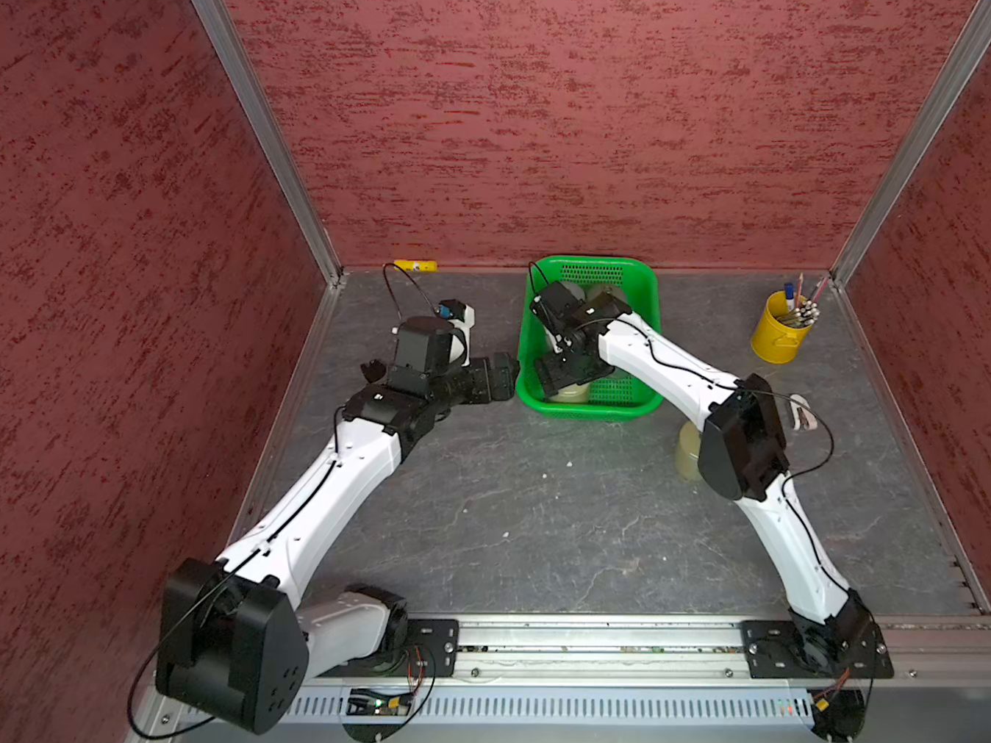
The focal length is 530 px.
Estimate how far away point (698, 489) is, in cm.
91.3
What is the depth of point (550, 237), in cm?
119.6
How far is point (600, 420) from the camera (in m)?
0.993
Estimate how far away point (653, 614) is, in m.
0.796
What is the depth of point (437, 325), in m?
0.647
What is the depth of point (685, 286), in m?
1.220
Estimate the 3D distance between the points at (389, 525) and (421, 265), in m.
0.605
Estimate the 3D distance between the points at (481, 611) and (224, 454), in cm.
49.8
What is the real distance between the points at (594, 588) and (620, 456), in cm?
22.6
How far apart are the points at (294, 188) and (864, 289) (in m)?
1.234
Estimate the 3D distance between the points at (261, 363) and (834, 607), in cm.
99.1
